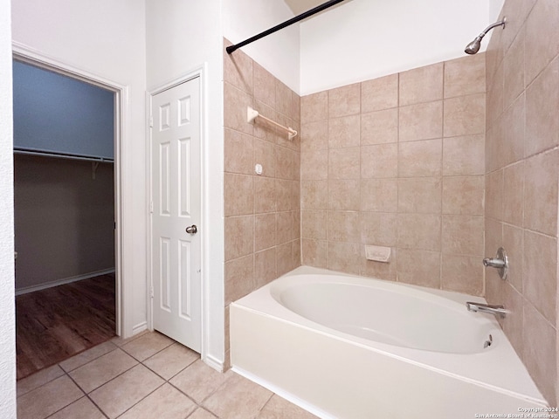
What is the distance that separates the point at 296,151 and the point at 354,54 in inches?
35.9

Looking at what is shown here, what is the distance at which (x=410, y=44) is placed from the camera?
1.67 m

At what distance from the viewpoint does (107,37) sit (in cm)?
162

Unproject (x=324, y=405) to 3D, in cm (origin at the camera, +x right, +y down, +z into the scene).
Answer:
(23, 101, 116)

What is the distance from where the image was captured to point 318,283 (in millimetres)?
1851

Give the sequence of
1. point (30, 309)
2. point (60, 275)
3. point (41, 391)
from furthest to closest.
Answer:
point (60, 275)
point (30, 309)
point (41, 391)

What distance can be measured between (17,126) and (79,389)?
8.77ft

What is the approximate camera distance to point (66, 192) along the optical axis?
2.82 meters

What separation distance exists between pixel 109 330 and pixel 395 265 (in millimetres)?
2379

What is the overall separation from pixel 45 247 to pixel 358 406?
3565mm

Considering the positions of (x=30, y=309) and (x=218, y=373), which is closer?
(x=218, y=373)

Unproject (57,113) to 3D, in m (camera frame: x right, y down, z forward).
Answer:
(-2.58, -1.11, 2.60)

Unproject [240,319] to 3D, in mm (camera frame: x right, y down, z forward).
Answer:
(-245, 692, 1417)

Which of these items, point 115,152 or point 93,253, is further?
point 93,253

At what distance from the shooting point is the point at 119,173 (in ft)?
5.64

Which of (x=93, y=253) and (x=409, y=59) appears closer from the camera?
(x=409, y=59)

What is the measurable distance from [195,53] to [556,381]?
2.25 meters

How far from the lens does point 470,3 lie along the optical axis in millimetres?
1472

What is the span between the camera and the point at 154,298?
1.84 metres

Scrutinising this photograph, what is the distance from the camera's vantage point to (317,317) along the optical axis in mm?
1780

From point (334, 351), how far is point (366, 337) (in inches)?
28.9

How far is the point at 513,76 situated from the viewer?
3.29 ft

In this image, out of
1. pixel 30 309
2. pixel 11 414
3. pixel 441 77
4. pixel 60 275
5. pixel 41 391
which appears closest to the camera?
pixel 11 414
